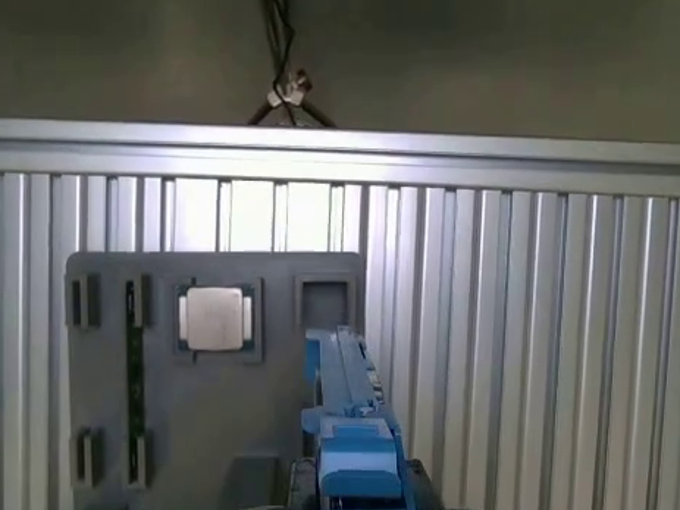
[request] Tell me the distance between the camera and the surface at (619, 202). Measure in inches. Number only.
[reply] 17
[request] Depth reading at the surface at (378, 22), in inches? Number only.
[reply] 50
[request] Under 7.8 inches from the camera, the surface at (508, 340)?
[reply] no
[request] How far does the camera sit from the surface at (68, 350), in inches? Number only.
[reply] 15
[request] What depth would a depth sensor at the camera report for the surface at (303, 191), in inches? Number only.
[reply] 16
